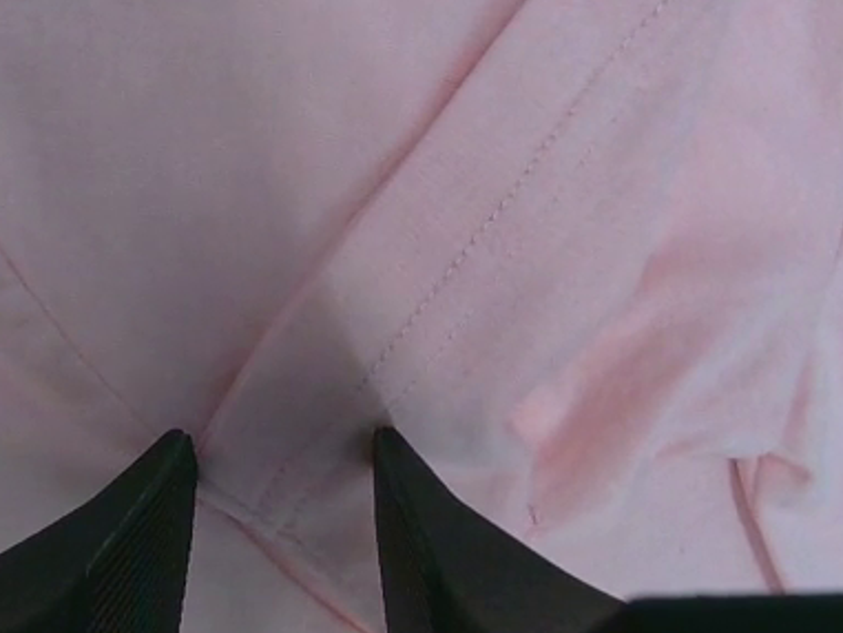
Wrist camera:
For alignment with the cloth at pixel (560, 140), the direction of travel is right.
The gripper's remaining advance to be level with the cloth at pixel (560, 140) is 1.6 inches.
